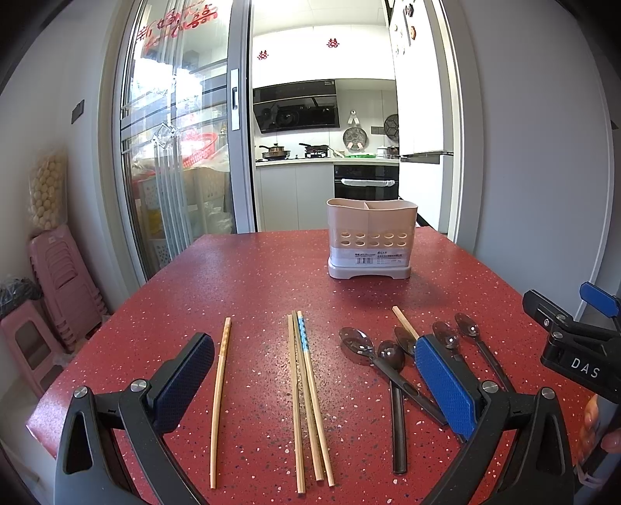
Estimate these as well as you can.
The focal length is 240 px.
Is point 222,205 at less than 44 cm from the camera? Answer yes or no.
No
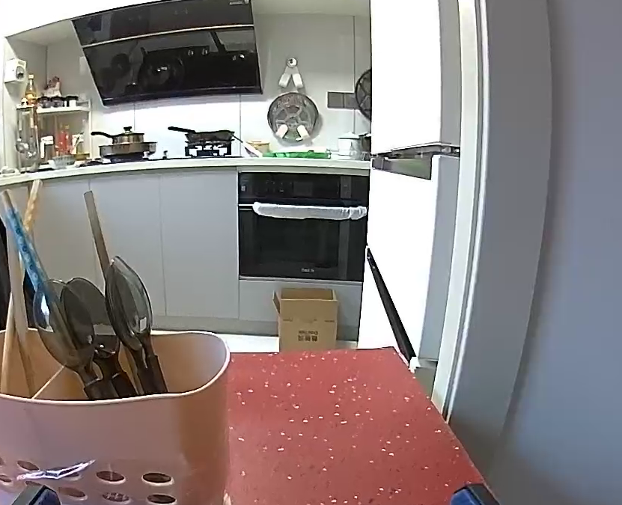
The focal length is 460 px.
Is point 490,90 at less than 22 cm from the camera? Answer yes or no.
No
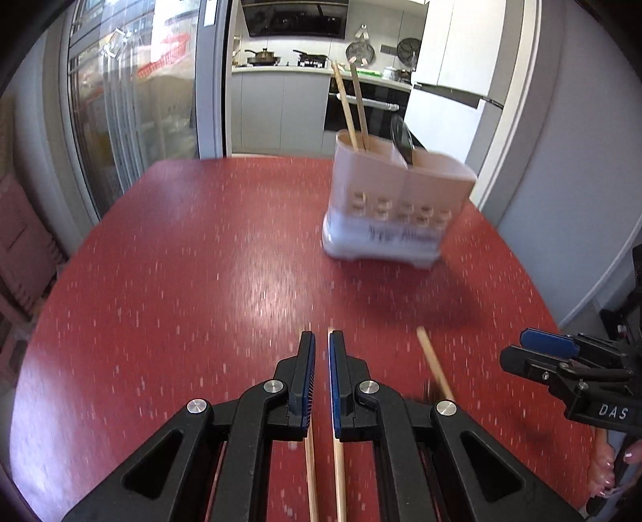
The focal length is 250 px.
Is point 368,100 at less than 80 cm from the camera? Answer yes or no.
No
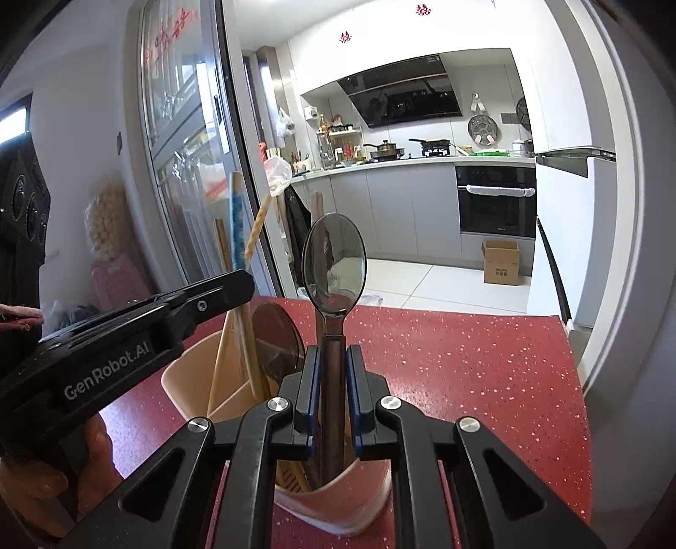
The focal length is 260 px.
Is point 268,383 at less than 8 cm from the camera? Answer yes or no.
No
